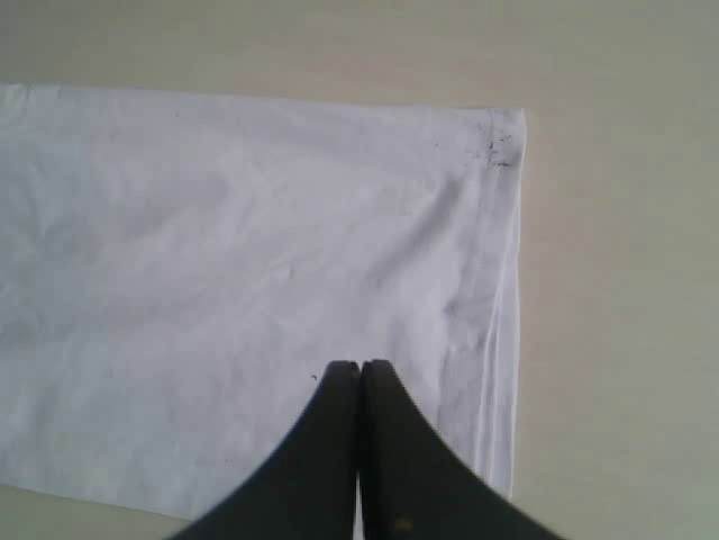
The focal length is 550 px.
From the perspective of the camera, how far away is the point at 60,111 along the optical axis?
1.186ft

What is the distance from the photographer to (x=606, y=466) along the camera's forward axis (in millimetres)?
279

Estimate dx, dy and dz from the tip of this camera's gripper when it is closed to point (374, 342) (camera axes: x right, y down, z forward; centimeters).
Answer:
(0.9, 1.9, 18.4)

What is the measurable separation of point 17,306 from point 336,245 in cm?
18.9

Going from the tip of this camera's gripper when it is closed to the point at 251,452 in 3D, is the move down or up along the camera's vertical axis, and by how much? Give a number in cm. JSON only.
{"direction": "down", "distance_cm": 7.5}

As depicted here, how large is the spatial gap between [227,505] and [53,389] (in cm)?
29.1

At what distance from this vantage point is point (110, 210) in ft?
1.11

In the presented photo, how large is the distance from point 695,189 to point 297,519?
1.079 feet

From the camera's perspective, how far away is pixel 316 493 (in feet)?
0.23

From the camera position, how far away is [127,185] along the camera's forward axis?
0.34 meters

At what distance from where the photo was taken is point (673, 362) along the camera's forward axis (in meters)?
0.29

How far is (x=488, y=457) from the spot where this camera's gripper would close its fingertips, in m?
0.19

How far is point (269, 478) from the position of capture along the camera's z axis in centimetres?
7.3

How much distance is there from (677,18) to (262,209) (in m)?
0.29

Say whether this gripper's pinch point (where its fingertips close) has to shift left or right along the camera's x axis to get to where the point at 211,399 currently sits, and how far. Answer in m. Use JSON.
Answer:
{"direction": "left", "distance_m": 0.079}

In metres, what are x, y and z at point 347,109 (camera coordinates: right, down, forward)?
(-0.007, -0.088, 0.347)

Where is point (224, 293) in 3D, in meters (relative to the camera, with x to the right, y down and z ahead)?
(-0.077, 0.025, 0.318)

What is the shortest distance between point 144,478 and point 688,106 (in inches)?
14.67

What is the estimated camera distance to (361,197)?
32.9 centimetres

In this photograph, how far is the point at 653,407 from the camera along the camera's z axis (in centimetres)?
28.6

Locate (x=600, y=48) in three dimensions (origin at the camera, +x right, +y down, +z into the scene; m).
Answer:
(0.151, -0.125, 0.348)

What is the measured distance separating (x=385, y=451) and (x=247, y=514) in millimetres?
24
